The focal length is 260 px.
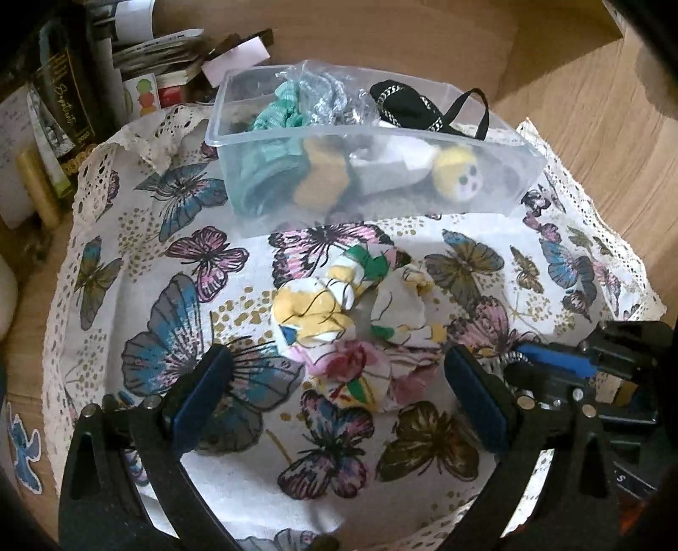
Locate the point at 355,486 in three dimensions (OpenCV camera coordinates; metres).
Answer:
(0.007, 0.090, 0.082)

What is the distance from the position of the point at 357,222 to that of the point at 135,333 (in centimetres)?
15.5

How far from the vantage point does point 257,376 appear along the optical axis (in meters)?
0.108

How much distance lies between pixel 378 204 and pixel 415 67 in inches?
12.90

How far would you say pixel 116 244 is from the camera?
5.16 inches

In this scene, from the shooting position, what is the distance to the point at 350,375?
0.096m

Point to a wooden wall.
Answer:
[593, 127]

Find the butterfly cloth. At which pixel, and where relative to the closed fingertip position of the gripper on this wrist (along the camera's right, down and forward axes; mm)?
[170, 263], offset (-99, -41, 0)

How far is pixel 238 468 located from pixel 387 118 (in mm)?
259

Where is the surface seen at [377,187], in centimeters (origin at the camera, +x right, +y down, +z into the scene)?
(2.3, -5.2, 15.1)

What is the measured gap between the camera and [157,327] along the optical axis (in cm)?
10.8

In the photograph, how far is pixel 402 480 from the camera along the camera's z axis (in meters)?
0.086

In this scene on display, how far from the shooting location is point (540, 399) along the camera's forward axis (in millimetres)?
97

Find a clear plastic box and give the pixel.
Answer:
(487,178)

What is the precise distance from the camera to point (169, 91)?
0.549 ft

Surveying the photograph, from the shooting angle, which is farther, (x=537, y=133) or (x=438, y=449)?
(x=537, y=133)

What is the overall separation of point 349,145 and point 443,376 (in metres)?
0.125

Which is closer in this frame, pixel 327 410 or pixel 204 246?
pixel 327 410

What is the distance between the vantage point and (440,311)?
142mm

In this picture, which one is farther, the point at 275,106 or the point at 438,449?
the point at 275,106

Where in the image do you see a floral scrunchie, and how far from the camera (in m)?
[360,326], 0.114 m
